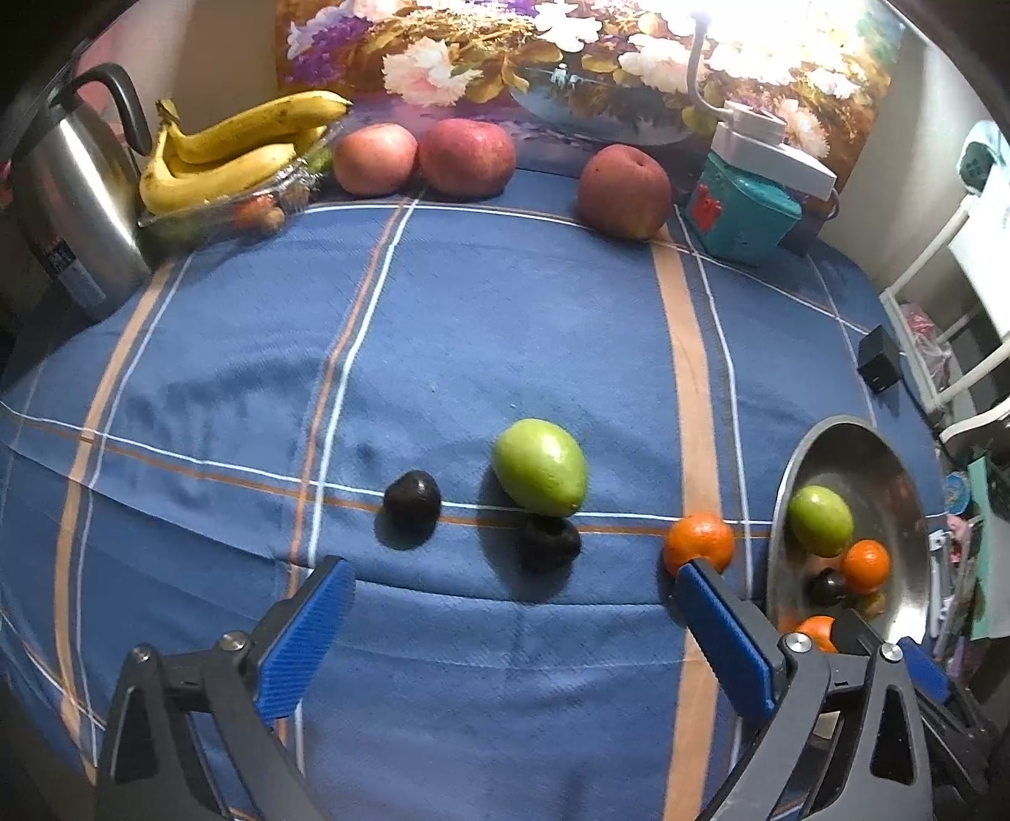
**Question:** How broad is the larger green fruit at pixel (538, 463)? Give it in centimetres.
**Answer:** 4.3cm

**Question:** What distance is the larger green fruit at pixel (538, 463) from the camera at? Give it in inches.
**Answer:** 6.1in

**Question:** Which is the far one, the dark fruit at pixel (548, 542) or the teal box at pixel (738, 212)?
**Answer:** The teal box

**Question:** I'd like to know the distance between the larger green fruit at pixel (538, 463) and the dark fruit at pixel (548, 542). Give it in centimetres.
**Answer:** 3.7cm

